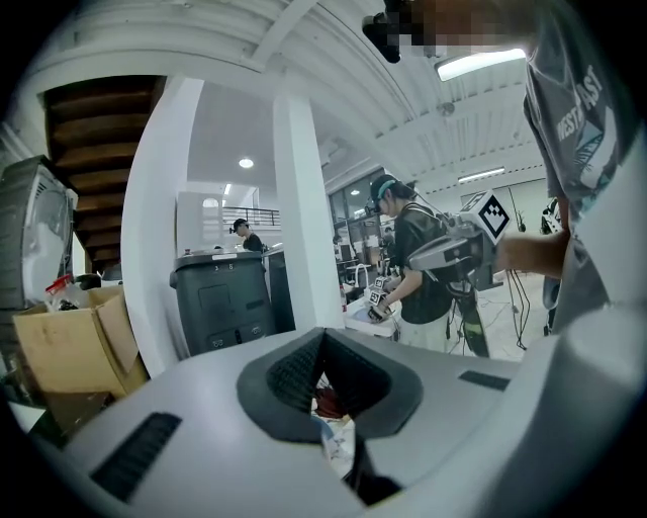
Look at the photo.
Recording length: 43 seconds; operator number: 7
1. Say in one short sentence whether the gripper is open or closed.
The gripper's dark jaws look mostly closed, with a gap still visible between them.
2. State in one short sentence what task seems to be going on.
People seem to be doing tasks with hand-held grippers, but the exact task isn't clear.
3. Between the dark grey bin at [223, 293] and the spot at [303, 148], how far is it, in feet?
3.3 ft
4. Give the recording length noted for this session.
43 seconds
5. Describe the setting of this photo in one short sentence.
It is a white indoor workspace with columns, ceiling lights and a wooden staircase.
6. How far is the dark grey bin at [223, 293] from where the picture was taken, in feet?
2.4 ft
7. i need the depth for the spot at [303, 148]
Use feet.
2.8 ft
